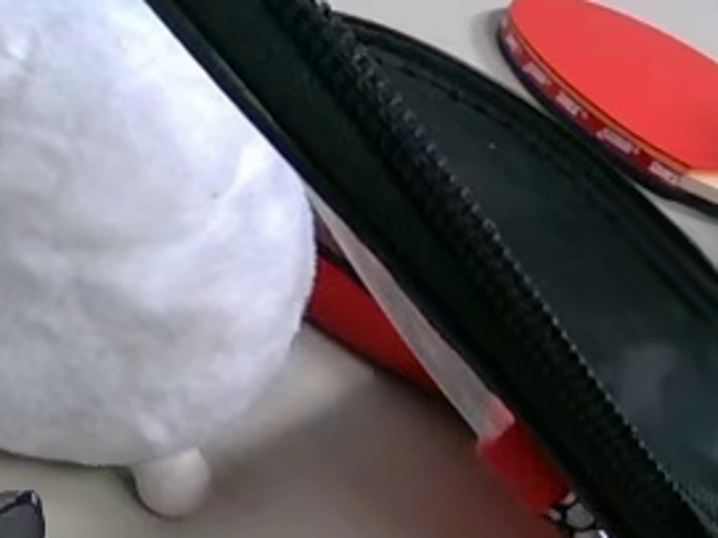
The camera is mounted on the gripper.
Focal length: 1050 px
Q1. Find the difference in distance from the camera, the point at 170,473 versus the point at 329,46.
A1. 5.6 centimeters

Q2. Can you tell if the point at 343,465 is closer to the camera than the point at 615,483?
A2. no

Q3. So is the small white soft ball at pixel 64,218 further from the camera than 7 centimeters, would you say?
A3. yes

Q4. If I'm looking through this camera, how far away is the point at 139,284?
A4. 12.9 centimeters

